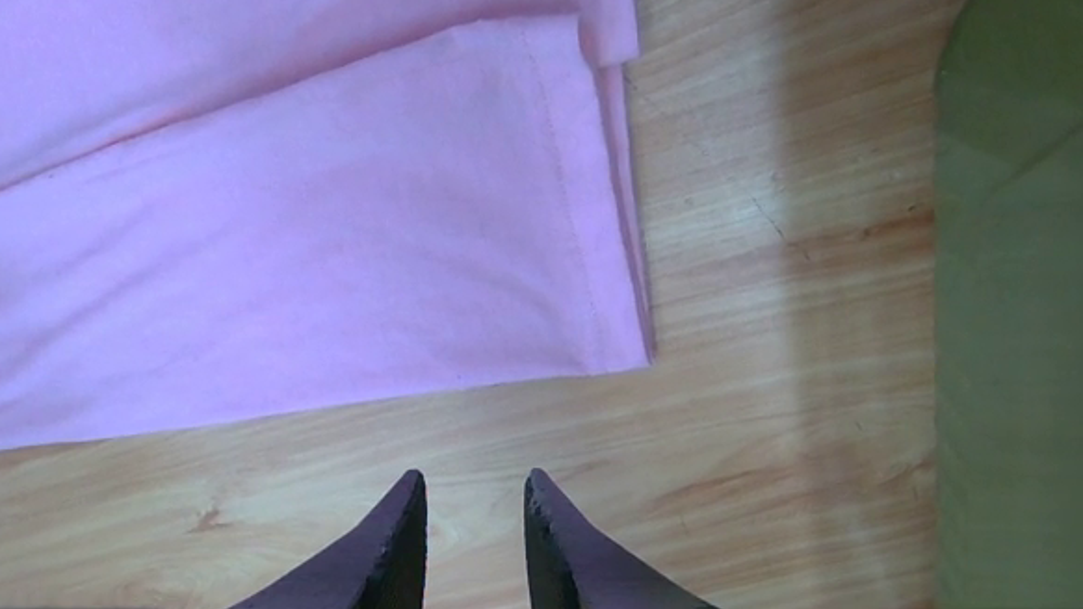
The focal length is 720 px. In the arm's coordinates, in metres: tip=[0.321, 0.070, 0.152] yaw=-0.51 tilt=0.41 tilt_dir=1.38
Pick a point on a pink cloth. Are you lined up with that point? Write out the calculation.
Pink cloth: at (156, 233)
Where the gripper would land: (528, 277)
Error right in the picture ~ -0.142 m
Error up in the picture ~ 0.014 m
Picture right, in the arm's axes = (cos(yaw), sin(yaw)) = (cos(-0.51), sin(-0.51)) = (0.873, -0.488)
Picture up, in the arm's axes = (-sin(yaw), cos(yaw)) = (0.488, 0.873)
Move = error right * picture right + error up * picture up = -0.142 * (0.873, -0.488) + 0.014 * (0.488, 0.873) = (-0.117, 0.082) m
Goal = tip + move = (0.321, 0.070) + (-0.117, 0.082) = (0.204, 0.152) m
Length of the move = sqrt((-0.117)**2 + 0.082**2) = 0.143 m
Lined up (within 0.02 m)? 0.143 >= 0.02, so no
